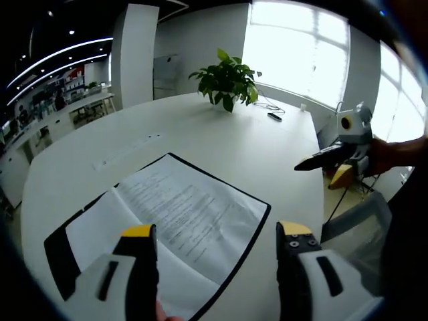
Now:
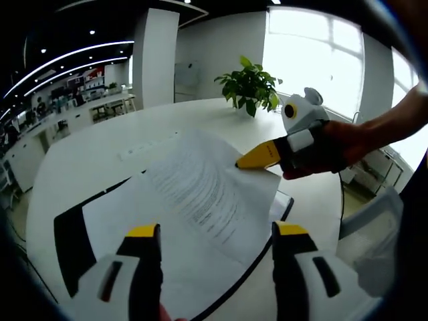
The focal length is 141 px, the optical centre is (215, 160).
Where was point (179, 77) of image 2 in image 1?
[158, 72]
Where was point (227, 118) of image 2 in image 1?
[204, 114]
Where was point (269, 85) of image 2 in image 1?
[248, 79]
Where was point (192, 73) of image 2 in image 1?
[171, 67]
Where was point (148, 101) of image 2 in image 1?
[127, 100]
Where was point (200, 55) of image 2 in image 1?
[179, 48]
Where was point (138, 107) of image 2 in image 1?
[117, 106]
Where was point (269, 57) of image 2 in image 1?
[250, 49]
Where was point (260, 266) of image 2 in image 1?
[234, 281]
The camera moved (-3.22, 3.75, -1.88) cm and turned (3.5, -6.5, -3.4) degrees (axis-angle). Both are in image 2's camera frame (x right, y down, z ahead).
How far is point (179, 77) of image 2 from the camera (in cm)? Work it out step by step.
In image 1: (158, 72)
Lens distortion: too large to triangulate
Estimated depth ≈ 298.8 cm
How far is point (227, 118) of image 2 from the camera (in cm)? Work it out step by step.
In image 1: (204, 114)
Lens distortion: small
Corrected for the turn = (204, 114) rotated by (-3.5, 6.5, 3.4) degrees = (223, 123)
Shift in y = 123 − 118 = 5 px, too small to triangulate
Estimated depth ≈ 74.8 cm
